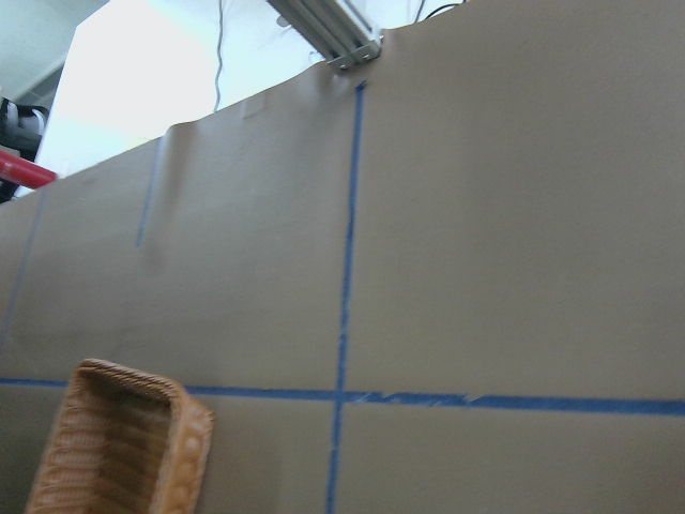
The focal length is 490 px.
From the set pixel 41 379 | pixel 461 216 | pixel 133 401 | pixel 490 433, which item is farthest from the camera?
pixel 41 379

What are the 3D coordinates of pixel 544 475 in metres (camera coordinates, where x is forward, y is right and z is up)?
(0.350, 0.142, -0.156)

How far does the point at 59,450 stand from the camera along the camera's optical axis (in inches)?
24.14

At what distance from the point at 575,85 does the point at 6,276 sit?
1090 millimetres

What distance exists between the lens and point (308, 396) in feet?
1.60

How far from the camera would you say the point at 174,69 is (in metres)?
1.09

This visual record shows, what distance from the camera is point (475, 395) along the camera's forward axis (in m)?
0.40

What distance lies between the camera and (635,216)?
14.41 inches

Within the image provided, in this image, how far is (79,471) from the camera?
0.62 m

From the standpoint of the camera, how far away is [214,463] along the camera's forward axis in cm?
53.4

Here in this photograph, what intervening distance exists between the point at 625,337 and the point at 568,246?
7.9 cm

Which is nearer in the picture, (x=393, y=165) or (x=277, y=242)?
(x=393, y=165)

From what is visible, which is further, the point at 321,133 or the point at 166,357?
the point at 166,357

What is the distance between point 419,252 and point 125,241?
1.719ft

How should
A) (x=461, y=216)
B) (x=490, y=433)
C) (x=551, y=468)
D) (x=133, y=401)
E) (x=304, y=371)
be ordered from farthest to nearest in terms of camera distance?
(x=133, y=401)
(x=304, y=371)
(x=461, y=216)
(x=490, y=433)
(x=551, y=468)

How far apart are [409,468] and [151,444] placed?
1.113 ft

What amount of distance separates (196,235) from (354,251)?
27.2cm

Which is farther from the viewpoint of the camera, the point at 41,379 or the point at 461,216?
the point at 41,379

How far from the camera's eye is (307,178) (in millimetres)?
582

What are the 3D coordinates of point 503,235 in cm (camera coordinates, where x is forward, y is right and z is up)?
(42.2, 13.6, 1.7)

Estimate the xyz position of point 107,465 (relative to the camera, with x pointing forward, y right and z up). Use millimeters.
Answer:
(623, -298, -265)

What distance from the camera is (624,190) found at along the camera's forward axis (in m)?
0.38

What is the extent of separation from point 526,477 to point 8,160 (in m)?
1.33
